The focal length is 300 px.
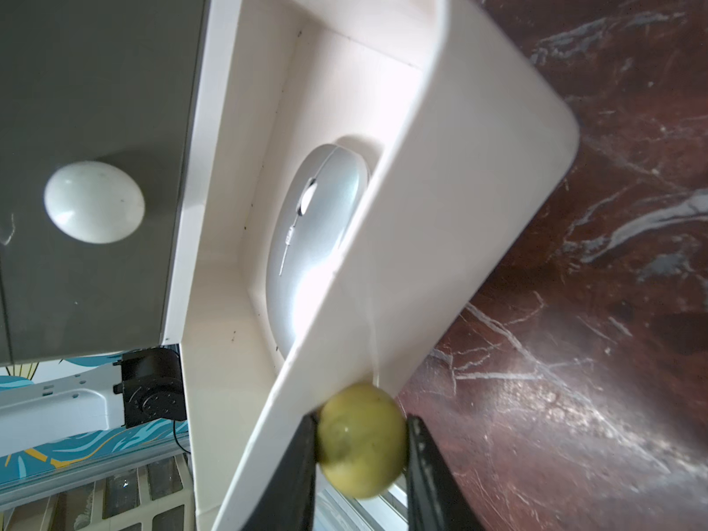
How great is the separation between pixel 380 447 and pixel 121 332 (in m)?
0.159

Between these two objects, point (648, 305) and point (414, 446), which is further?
point (648, 305)

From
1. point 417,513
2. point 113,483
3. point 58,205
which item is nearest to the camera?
point 417,513

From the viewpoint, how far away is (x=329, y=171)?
0.463ft

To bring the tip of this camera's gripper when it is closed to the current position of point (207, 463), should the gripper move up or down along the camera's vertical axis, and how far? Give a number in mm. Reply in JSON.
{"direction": "down", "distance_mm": 42}

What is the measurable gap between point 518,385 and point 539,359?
0.061 feet

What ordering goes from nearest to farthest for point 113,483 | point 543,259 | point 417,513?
1. point 417,513
2. point 543,259
3. point 113,483

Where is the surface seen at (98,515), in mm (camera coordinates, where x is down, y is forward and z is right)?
(459, 602, -502)

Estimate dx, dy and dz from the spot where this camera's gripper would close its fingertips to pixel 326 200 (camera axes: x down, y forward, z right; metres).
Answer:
(-0.078, 0.043, -0.015)

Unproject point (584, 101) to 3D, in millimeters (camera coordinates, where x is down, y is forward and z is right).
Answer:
(-74, 141, 112)

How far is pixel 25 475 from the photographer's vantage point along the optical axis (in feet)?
1.896

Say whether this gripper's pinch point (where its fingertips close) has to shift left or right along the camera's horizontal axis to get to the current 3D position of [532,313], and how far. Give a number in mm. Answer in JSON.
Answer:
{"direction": "right", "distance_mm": 94}

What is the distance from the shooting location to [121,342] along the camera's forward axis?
16.9 centimetres

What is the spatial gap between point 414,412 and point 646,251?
163 mm

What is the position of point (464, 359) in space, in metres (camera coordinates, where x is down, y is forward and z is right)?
(0.055, 0.188, 0.070)

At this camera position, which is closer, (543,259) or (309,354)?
(309,354)

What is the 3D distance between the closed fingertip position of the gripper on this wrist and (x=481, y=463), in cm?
12.8

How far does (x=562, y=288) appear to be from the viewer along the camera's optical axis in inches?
5.82

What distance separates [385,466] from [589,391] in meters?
0.119

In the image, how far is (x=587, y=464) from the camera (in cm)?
14.0

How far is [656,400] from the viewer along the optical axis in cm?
12.2

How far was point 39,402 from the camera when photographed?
0.335m

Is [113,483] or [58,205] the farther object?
[113,483]

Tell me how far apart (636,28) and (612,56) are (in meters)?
0.011

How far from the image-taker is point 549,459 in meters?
0.152

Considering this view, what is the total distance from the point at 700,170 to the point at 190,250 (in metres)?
0.229

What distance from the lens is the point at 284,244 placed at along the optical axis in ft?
0.537
